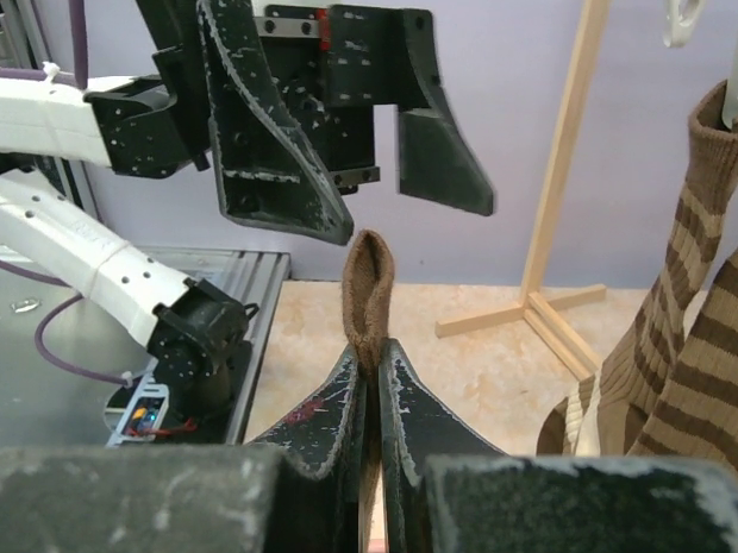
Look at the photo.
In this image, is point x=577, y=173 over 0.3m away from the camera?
yes
